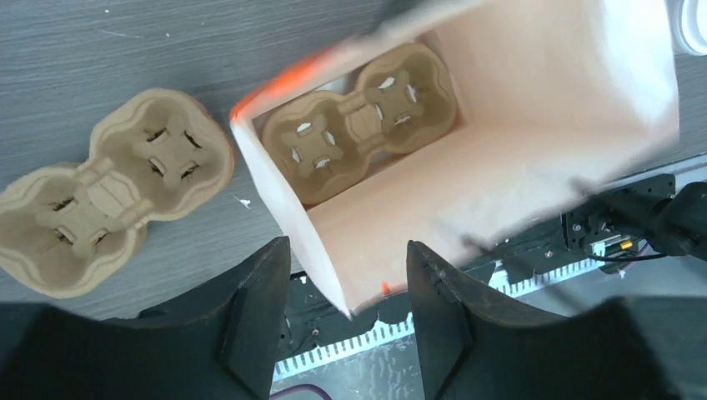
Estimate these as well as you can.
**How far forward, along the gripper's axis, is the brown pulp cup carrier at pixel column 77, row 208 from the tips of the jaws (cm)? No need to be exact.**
about 13 centimetres

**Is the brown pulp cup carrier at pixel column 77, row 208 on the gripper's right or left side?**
left

